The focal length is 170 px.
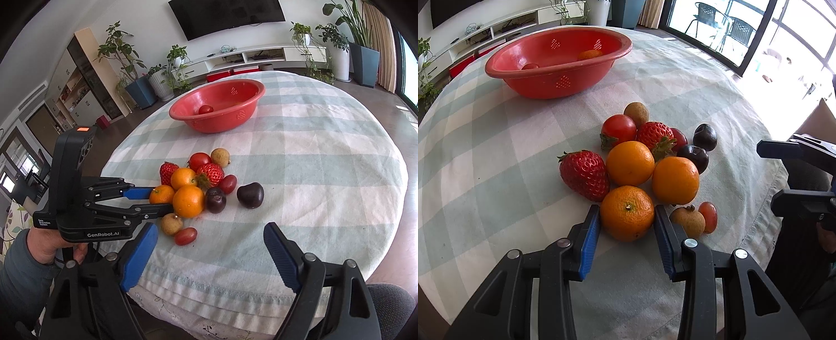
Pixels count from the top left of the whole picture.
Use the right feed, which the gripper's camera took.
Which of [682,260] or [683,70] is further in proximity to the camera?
[683,70]

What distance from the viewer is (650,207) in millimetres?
111

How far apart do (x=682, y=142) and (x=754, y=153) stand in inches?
4.95

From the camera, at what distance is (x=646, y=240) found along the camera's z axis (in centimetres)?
12.2

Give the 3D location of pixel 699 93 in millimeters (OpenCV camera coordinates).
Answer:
(116, -120, 236)

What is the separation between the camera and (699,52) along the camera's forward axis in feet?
5.332

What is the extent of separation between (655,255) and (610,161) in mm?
79

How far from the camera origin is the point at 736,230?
0.129 metres

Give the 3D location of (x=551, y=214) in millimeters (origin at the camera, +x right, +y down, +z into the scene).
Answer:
(-59, 35, 122)

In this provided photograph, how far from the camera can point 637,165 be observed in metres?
0.123

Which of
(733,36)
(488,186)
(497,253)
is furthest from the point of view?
(733,36)

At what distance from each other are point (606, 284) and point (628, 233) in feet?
0.147

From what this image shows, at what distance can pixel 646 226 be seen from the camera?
105mm

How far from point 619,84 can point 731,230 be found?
0.217m

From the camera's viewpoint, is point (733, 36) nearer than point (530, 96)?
No

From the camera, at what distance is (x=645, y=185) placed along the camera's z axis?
14.5 centimetres

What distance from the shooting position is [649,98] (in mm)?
208
